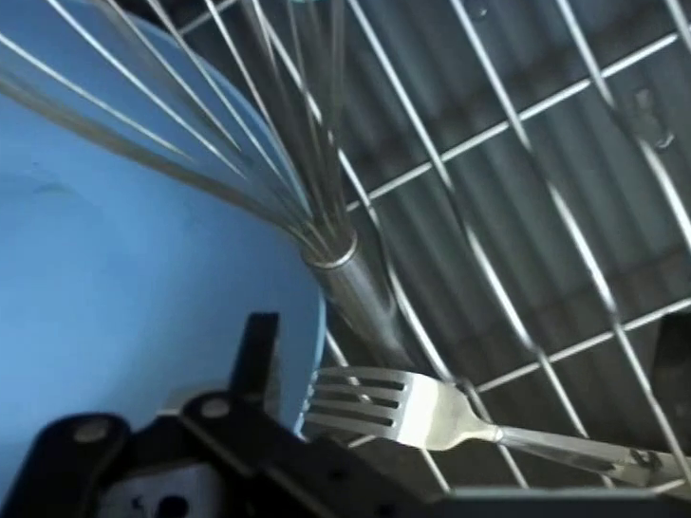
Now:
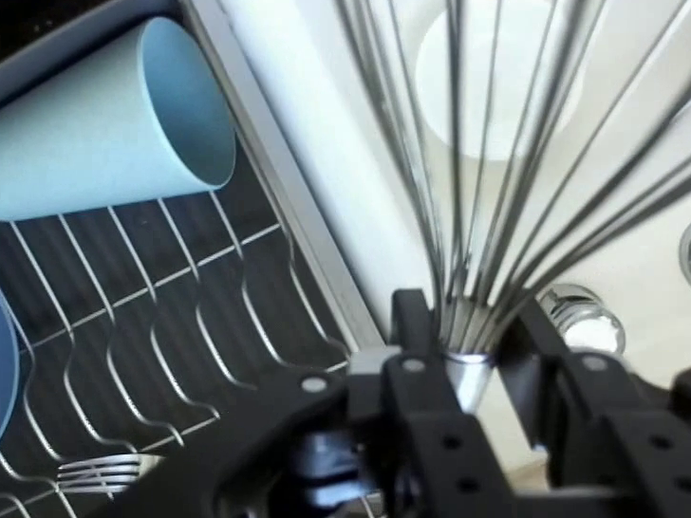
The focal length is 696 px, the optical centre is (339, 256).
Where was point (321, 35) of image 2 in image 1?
out of view
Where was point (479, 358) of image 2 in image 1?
moved
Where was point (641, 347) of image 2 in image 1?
out of view
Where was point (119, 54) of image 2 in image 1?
out of view
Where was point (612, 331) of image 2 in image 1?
out of view
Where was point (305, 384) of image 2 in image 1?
on the gripper
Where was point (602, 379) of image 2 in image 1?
on the gripper
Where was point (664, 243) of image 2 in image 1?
out of view
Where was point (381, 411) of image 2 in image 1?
on the gripper
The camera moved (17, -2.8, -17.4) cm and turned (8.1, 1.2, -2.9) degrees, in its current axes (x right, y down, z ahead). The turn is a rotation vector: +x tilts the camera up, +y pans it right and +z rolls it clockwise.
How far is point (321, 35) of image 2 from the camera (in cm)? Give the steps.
Match in image 1: out of view, so can't triangulate
Depth ≈ 43.0 cm
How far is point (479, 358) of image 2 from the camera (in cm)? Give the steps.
Match in image 1: it moved, so can't triangulate
Depth ≈ 15.7 cm
